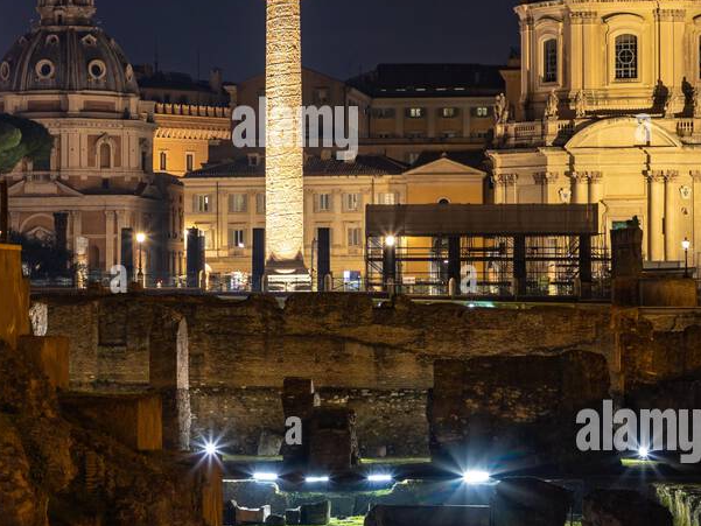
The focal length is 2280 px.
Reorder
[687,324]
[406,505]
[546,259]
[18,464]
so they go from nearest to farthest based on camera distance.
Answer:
[18,464], [406,505], [687,324], [546,259]

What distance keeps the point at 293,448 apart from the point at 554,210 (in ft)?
82.2

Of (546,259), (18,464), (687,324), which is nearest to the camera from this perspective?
(18,464)

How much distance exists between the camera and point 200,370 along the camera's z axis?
189 feet

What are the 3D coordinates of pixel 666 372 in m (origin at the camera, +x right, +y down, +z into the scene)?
(7.64, 2.65, 55.55)

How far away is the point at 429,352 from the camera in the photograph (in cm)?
5752

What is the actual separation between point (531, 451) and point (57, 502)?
27.6 m

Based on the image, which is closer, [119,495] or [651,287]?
[119,495]

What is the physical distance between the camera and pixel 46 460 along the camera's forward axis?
933 inches

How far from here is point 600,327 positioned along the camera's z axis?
187 feet

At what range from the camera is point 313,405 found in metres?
54.5

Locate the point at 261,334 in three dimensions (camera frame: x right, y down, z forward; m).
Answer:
(-2.25, 1.81, 58.03)

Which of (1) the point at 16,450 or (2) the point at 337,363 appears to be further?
(2) the point at 337,363

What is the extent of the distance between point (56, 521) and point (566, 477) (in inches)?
950

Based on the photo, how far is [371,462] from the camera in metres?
53.0

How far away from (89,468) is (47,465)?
3.36 feet

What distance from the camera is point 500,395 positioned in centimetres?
5283

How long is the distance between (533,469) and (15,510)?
27675 millimetres

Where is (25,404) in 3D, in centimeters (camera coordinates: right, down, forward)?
(-352, 153, 2468)

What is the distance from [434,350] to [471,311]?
4.64 feet

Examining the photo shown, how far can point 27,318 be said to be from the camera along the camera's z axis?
30.9 metres

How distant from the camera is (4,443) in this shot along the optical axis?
844 inches
